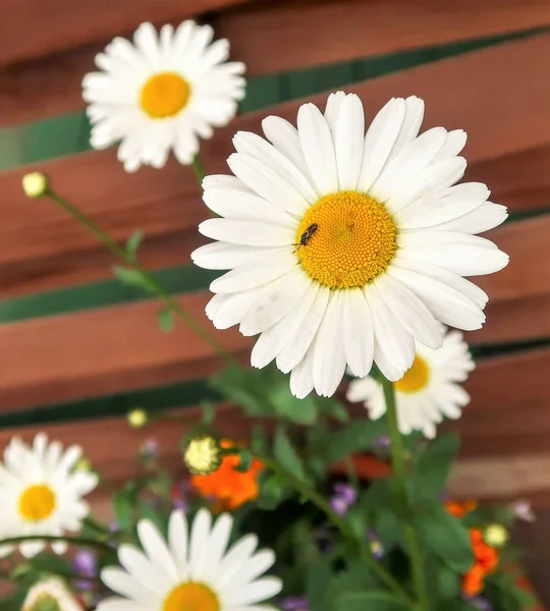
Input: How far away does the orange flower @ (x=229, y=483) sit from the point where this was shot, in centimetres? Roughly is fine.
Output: 41 centimetres
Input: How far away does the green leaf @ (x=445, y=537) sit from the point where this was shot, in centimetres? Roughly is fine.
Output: 28 centimetres
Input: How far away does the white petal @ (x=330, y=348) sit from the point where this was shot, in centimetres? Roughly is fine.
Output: 22 centimetres
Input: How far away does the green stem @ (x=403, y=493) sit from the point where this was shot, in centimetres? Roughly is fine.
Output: 27 centimetres
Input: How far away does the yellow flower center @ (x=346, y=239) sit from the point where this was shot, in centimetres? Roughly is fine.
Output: 22 centimetres
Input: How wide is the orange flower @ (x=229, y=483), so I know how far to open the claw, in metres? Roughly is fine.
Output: 0.03 metres
